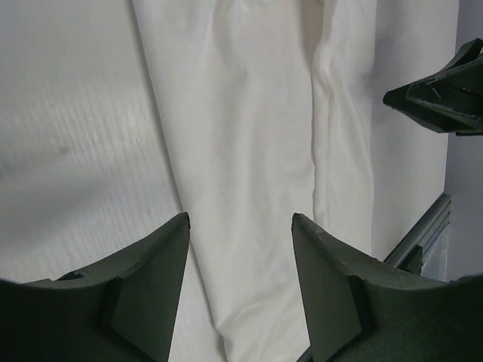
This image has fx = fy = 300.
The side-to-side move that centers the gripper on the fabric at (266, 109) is 2 cm right.
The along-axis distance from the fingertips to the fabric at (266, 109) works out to 11 cm.
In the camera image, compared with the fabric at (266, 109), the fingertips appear lower.
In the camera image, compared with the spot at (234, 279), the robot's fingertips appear higher.
